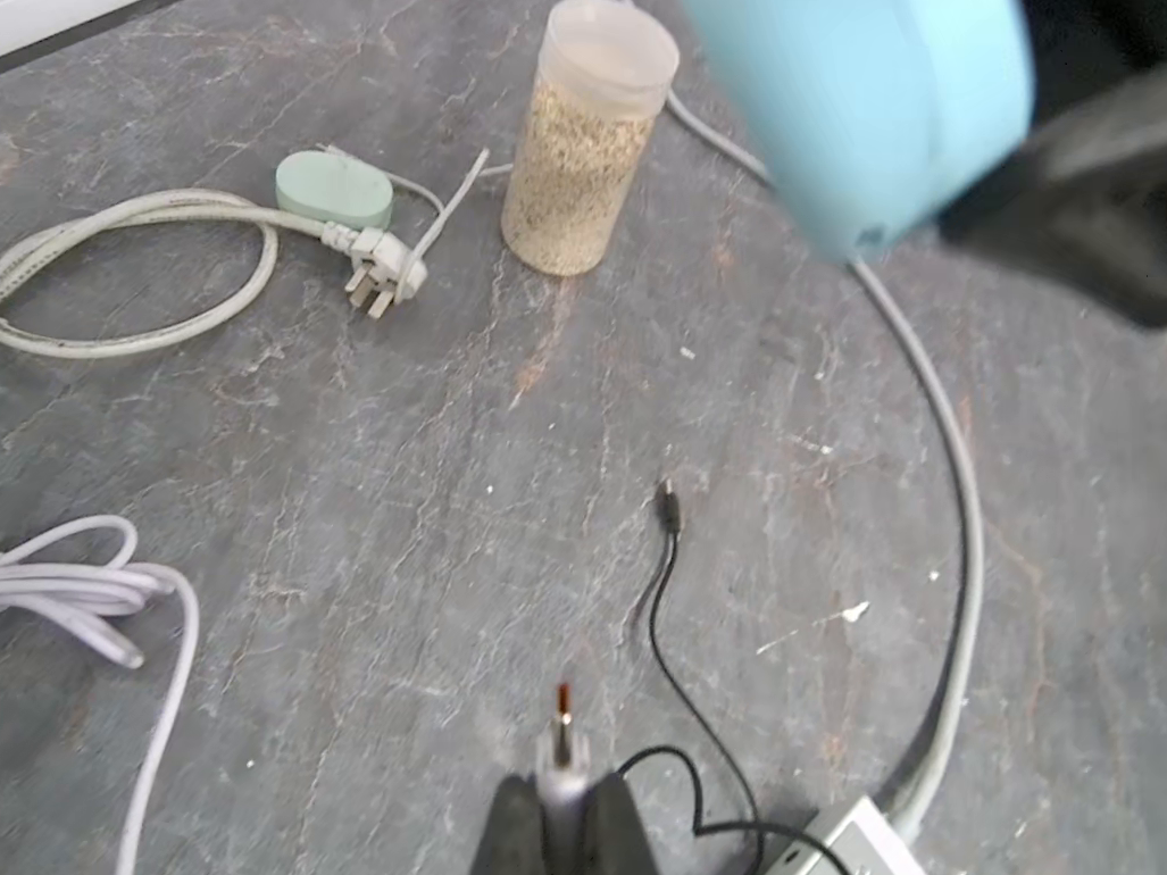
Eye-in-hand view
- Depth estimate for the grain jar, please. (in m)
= 0.372
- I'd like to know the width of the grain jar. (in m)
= 0.061
